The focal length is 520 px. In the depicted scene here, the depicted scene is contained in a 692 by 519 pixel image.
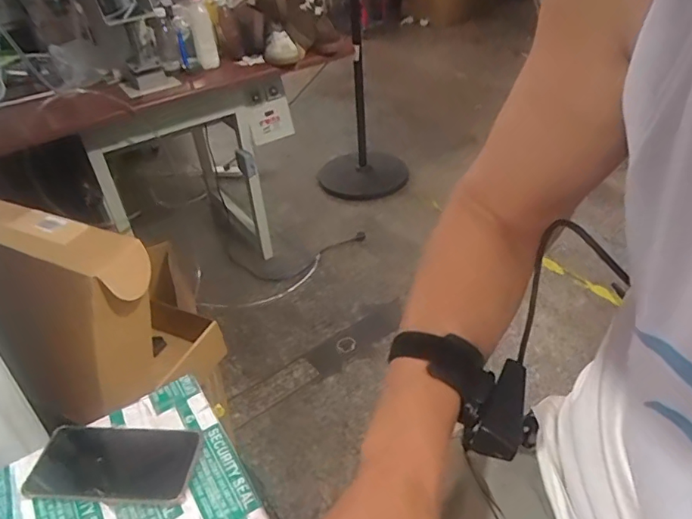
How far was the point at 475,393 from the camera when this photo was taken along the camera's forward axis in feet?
1.227

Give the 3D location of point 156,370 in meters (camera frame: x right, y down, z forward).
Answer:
(-0.367, 0.214, 1.003)

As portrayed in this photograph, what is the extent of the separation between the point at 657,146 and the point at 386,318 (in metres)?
1.397

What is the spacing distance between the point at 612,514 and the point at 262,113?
153.0 centimetres

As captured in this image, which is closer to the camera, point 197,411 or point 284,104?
point 197,411

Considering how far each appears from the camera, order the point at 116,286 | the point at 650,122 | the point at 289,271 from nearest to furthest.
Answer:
the point at 650,122
the point at 116,286
the point at 289,271

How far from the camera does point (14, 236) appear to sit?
2.581 ft

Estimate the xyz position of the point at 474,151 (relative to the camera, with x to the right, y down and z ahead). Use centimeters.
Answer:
(57.8, -48.5, 236.1)

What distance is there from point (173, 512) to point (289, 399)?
944 mm

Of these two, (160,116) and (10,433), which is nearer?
(10,433)

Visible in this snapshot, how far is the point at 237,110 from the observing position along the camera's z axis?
1.612 m

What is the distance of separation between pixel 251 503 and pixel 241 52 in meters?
1.428

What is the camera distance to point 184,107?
1472mm

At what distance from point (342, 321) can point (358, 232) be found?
1.526ft

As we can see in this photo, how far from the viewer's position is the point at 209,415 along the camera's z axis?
0.573 meters

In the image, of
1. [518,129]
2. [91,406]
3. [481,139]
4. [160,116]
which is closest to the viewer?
[518,129]

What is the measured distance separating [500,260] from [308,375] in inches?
45.79

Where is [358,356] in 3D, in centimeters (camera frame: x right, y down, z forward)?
(3.4, 28.1, 150.8)

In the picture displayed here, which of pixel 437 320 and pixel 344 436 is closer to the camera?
pixel 437 320

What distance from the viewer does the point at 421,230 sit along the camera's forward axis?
2031mm

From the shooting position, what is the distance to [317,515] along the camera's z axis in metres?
1.177

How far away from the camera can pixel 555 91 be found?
0.342 m

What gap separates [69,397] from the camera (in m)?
0.915
